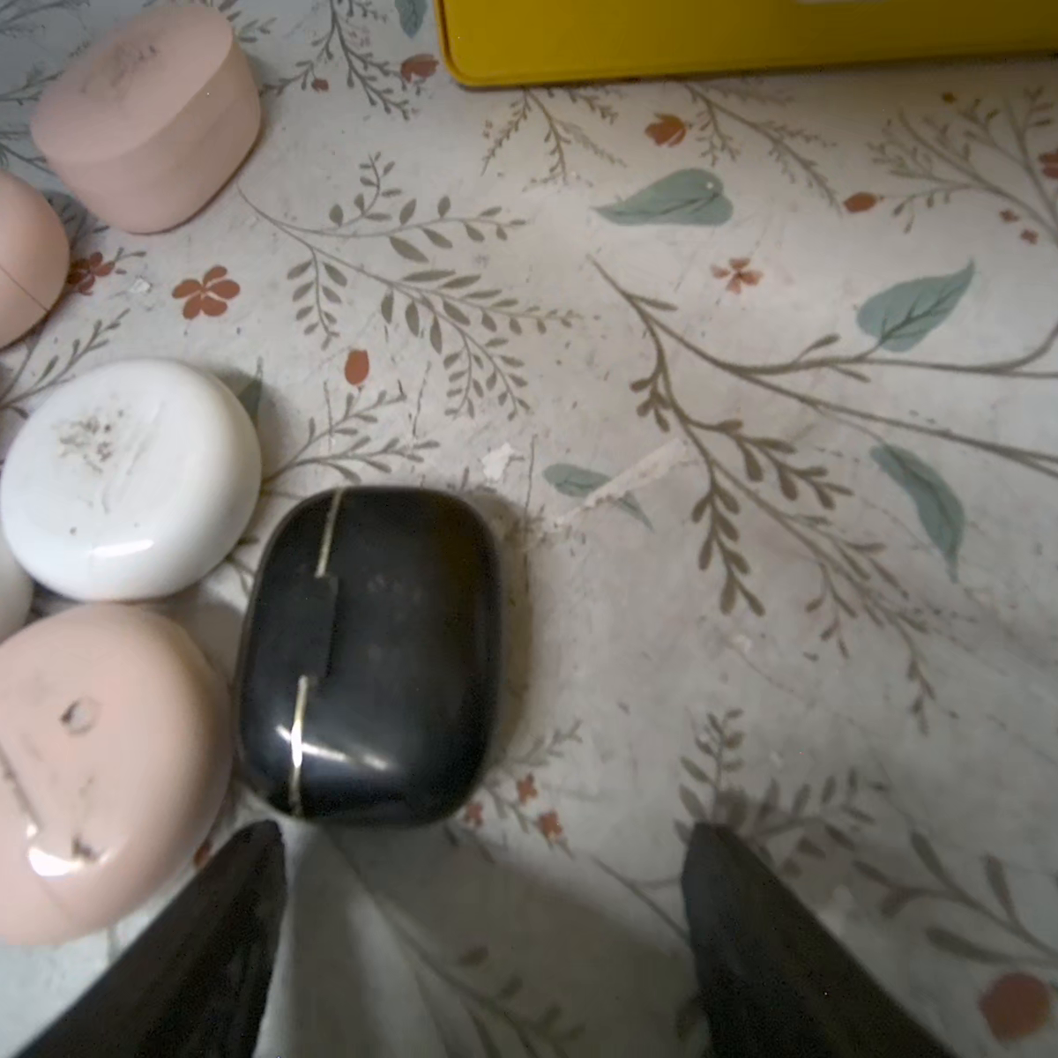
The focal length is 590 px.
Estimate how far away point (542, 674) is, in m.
0.11
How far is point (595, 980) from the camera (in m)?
0.09
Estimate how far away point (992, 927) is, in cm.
9.3
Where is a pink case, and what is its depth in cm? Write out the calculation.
Position in the image: (147, 119)
Opposite edges: (71, 191), (239, 48)
Apparent size = sqrt((239 - 71)^2 + (191 - 48)^2) = 221 px
Actual size: about 5.5 cm
Depth = focal length * actual size / apparent size = 590 * 5.5 / 221 = 14.7 cm
